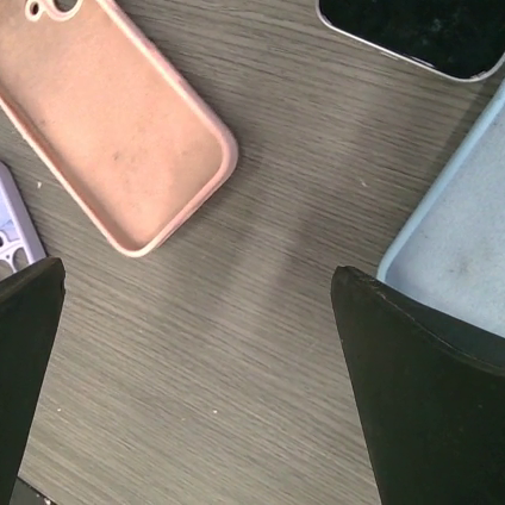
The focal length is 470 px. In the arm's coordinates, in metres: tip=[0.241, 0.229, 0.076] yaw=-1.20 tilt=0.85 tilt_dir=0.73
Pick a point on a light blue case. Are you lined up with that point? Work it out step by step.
Light blue case: at (490, 249)
Spot straight below the gripper: (249, 248)
Error right in the image ≈ 0.092 m
Error up in the image ≈ 0.005 m
Image right, in the arm's axes = (cos(yaw), sin(yaw)) = (cos(-1.20), sin(-1.20)) = (0.362, -0.932)
Image up, in the arm's axes = (-sin(yaw), cos(yaw)) = (0.932, 0.362)
Move = error right · image right + error up · image up = 0.092 · (0.362, -0.932) + 0.005 · (0.932, 0.362) = (0.038, -0.084) m
Goal = tip + move = (0.241, 0.229) + (0.038, -0.084) = (0.279, 0.145) m
Distance to move = √(0.038² + (-0.084)²) = 0.092 m
Lined up (within 0.02 m)? 0.092 ≥ 0.02, so no
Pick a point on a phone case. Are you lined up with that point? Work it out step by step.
Phone case: at (119, 126)
Spot straight below the gripper: (249, 248)
Error right in the image ≈ -0.061 m
Error up in the image ≈ 0.054 m
Image right, in the arm's axes = (cos(yaw), sin(yaw)) = (cos(-1.20), sin(-1.20)) = (0.362, -0.932)
Image up, in the arm's axes = (-sin(yaw), cos(yaw)) = (0.932, 0.362)
Move = error right · image right + error up · image up = -0.061 · (0.362, -0.932) + 0.054 · (0.932, 0.362) = (0.028, 0.076) m
Goal = tip + move = (0.241, 0.229) + (0.028, 0.076) = (0.269, 0.305) m
Distance to move = √(0.028² + 0.076²) = 0.081 m
Lined up (within 0.02 m)? 0.081 ≥ 0.02, so no
